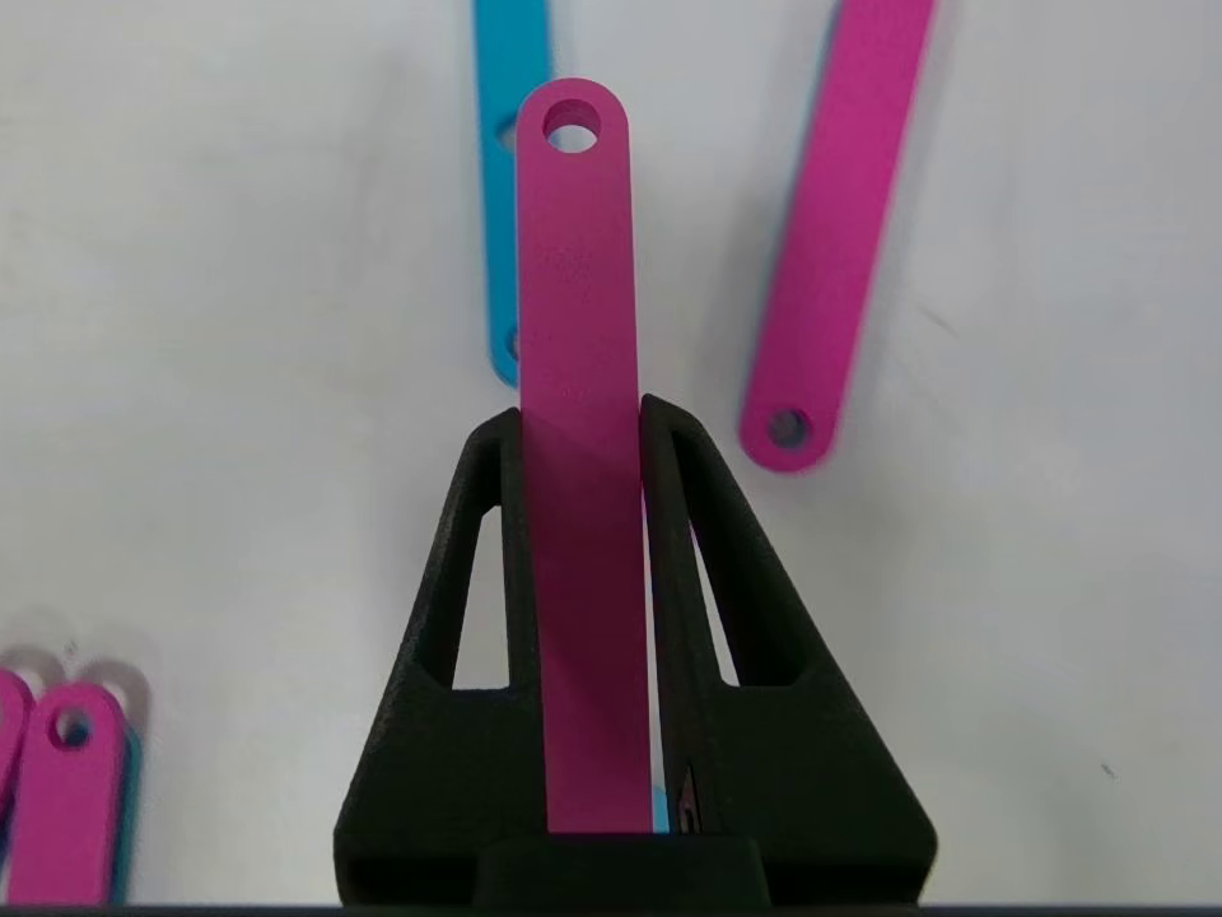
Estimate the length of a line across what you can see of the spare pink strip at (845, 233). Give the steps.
Physical size ≈ 2.1 cm
Edge pixels: (786, 220), (881, 242)
Apparent size = √((881 - 786)² + (242 - 220)²) = 98 px
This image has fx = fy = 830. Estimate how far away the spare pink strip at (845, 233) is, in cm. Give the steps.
Distance from the camera = focal length × physical size / apparent size = 830 × 2.1 / 98 = 17.8 cm
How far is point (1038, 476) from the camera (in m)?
0.178
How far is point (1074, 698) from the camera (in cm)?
17.1
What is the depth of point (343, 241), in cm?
19.5
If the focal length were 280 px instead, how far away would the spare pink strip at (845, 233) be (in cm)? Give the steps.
Distance from the camera = focal length × physical size / apparent size = 280 × 2.1 / 98 = 6.0 cm
